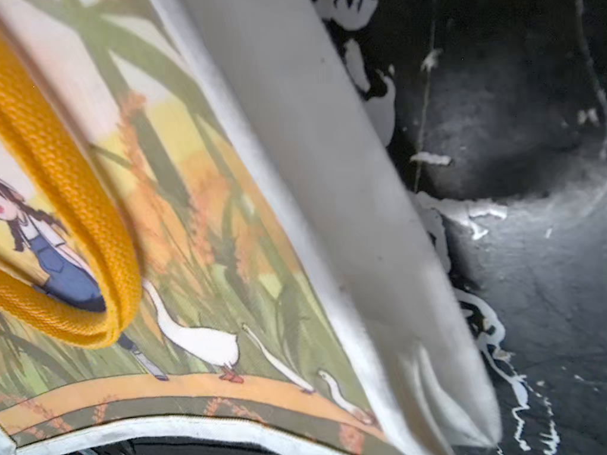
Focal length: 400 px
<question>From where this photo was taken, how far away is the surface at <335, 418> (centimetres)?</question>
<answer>14.8 centimetres</answer>
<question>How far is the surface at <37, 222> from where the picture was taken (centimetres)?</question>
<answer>16.5 centimetres</answer>
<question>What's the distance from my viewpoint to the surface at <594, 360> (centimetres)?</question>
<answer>12.3 centimetres</answer>
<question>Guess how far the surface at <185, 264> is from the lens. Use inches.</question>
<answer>5.5 inches</answer>
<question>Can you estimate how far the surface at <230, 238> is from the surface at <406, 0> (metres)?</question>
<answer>0.075 metres</answer>
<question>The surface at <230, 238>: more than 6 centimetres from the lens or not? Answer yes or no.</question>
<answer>yes</answer>
